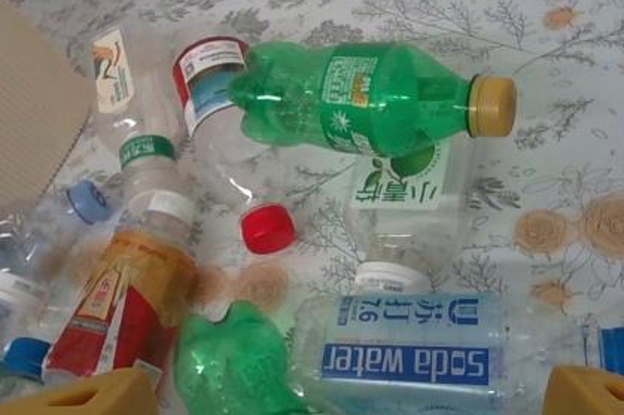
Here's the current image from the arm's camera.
Which is the closer of the two, the blue-labelled bottle located at (462, 359) or the white label located at (112, 69)? Answer in a sentence.
=> Pretty sure it's the blue-labelled bottle.
Edge to edge, how wide is the green bottle located at (364, 98)? Roughly is fine. Answer in a sentence.
=> I'd estimate 6 cm.
Estimate the physical length of the green bottle located at (364, 98) from the picture. Roughly is fine. Tell me briefly.
=> 16 cm.
